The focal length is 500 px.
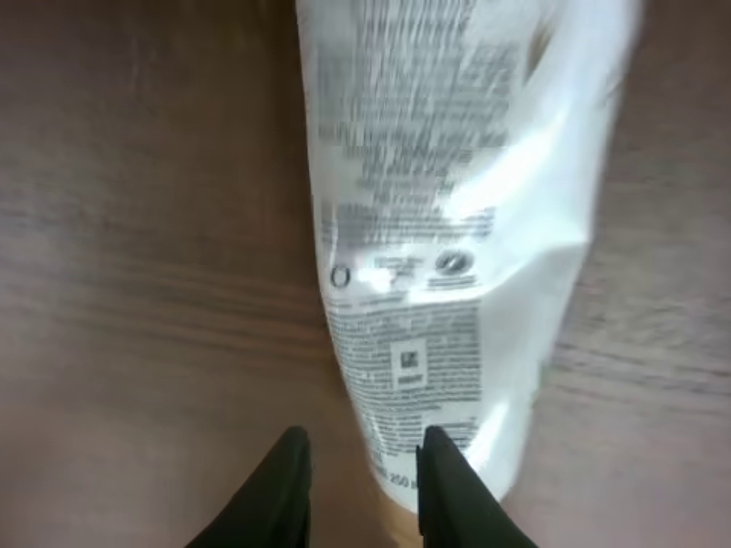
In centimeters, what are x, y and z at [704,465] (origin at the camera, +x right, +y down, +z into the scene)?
(13.2, 7.5, 19.3)

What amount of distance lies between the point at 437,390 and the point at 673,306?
81 millimetres

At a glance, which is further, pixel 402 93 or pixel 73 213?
pixel 73 213

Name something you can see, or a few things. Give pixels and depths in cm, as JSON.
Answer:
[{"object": "small square code", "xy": [411, 363], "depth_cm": 12.8}]

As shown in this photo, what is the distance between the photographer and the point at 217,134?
0.138 m

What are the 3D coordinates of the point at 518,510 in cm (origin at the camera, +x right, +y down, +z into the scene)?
(7.0, 10.8, 22.6)

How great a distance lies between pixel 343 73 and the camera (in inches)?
3.74

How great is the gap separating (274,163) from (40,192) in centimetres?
8.1

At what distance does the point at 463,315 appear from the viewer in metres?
0.122

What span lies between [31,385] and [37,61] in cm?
15.1

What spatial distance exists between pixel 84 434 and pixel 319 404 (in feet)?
0.408

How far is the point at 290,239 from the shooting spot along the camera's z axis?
0.509 feet

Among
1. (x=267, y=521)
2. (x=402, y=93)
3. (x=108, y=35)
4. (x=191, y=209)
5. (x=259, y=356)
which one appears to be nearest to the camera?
(x=267, y=521)

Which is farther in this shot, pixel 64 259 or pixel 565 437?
pixel 565 437

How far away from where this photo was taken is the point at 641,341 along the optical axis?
0.161 metres

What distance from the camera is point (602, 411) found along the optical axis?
0.183 m

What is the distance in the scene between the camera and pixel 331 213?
0.112 m

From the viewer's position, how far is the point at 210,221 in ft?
0.508
